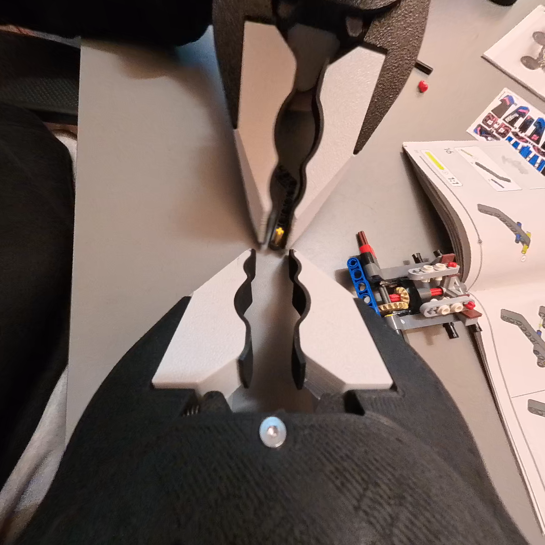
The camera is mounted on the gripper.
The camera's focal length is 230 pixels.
**From the camera's viewpoint, is pixel column 200, row 322 closer in than pixel column 459, row 286? True or false?**
True

**Which has the lower depth value, pixel column 500, row 73 or pixel column 510, row 268?**
Pixel column 510, row 268

**what depth is pixel column 73, row 386 at**
Roughly 124 millimeters

**camera to pixel column 241, row 186 distance pls**
Roughly 170 millimeters

**More than 300 millimeters between the camera and pixel column 168, row 256? True or false?**
False

**Measure the straight-line distance from pixel column 200, row 322 to pixel column 510, row 268.**
Roughly 205 millimeters

**Could you tell me how far apart pixel column 73, row 386 and pixel column 241, row 186 really are?**
Roughly 158 millimeters

